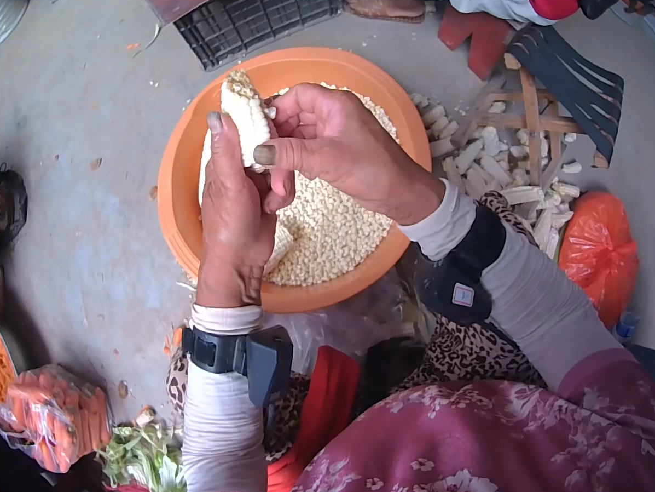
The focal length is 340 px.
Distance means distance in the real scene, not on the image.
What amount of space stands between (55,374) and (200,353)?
0.833 metres

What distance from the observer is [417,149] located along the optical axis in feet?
1.854

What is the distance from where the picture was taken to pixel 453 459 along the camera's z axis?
199 mm

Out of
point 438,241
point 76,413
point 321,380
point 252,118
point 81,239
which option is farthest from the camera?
point 81,239

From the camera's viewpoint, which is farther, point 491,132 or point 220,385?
point 491,132

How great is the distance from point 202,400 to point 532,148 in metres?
0.723

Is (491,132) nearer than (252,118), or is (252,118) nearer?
(252,118)

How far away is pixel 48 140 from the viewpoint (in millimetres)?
824

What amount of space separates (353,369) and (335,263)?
203 millimetres

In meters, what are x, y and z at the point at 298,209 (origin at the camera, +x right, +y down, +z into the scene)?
(-0.058, -0.073, 0.679)

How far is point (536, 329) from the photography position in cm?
26.5

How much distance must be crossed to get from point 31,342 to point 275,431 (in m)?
1.036

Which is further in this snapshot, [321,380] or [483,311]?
[321,380]

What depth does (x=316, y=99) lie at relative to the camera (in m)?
0.227

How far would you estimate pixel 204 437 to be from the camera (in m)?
0.257

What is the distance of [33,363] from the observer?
748 millimetres

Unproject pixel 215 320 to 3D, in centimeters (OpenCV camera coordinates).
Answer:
(-8.8, 6.0, 25.1)

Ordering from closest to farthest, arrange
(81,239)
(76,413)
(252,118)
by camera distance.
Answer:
1. (252,118)
2. (76,413)
3. (81,239)

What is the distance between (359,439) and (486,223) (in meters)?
0.227

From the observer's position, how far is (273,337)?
24.6 centimetres

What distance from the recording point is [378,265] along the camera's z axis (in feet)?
2.066

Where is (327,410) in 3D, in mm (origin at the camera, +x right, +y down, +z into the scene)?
(3, 215, 403)

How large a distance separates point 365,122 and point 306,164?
5.1 cm
